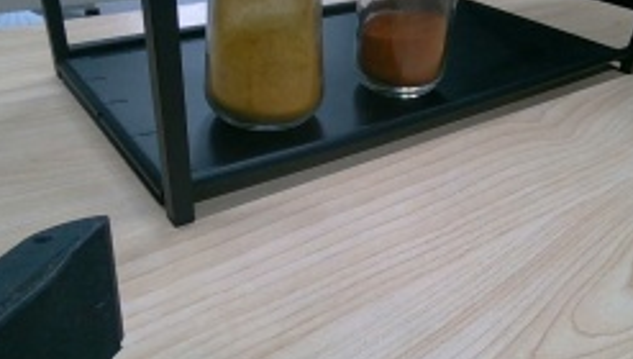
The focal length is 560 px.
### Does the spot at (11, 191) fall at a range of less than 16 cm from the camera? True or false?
False.

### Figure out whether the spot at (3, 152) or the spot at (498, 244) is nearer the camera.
The spot at (498, 244).

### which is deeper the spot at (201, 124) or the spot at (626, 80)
The spot at (626, 80).

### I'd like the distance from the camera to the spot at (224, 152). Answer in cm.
About 30.2 cm.

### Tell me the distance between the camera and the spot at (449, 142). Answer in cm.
About 34.7 cm.

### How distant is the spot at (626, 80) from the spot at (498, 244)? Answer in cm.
About 27.4 cm.

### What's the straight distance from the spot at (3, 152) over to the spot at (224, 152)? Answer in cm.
About 12.7 cm.

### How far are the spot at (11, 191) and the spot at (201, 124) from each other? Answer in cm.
About 10.6 cm.

